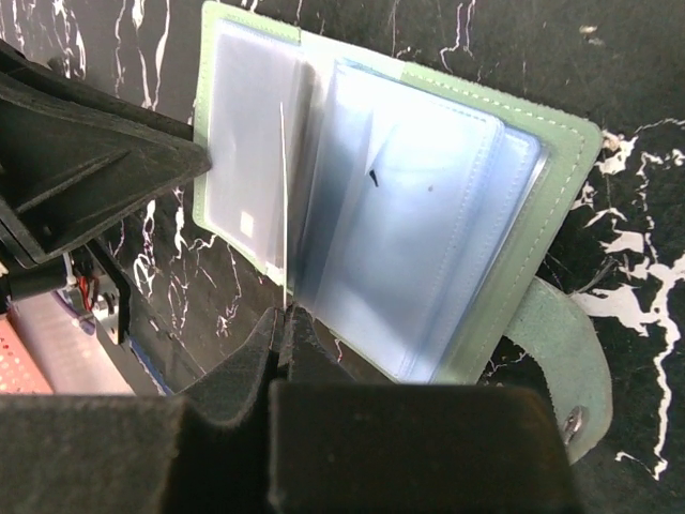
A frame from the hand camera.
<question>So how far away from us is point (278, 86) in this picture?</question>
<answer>Around 17 cm.</answer>
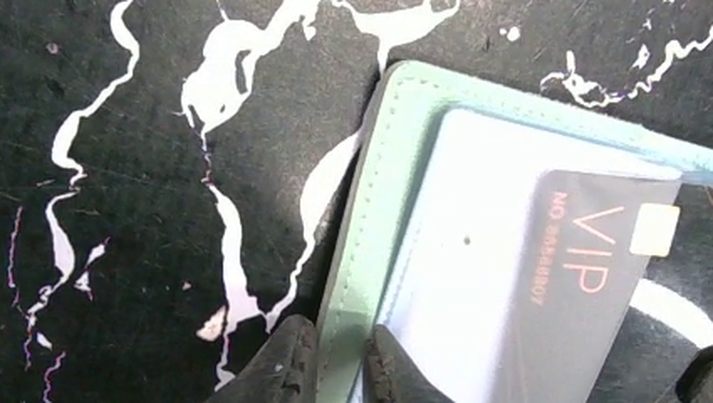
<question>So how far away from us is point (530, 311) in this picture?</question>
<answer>Around 16 cm.</answer>
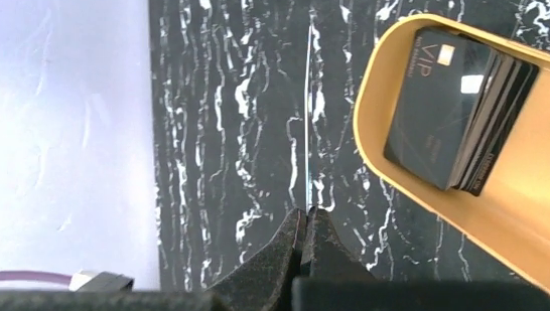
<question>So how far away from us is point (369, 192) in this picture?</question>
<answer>Around 34 cm.</answer>
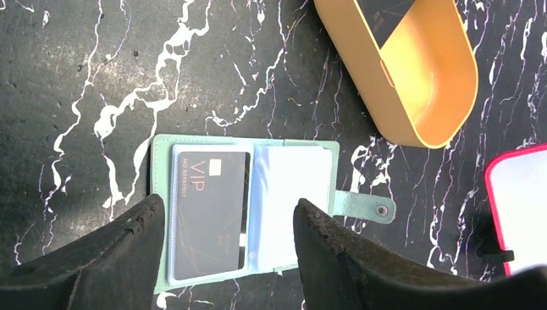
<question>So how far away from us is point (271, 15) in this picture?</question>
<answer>Around 27 cm.</answer>
